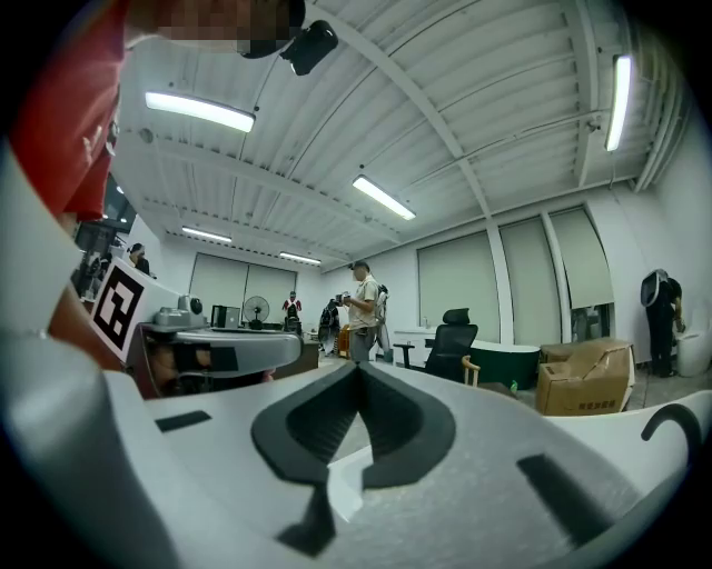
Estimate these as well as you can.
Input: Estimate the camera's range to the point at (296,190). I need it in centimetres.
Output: 221.0 cm
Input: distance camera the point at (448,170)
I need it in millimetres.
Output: 1872 mm
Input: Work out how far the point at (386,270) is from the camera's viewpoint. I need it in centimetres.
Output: 429.0 cm
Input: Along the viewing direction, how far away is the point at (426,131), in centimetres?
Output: 139.2 cm
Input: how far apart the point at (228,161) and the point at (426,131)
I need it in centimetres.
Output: 240.2 cm
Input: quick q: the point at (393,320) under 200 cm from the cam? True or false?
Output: False
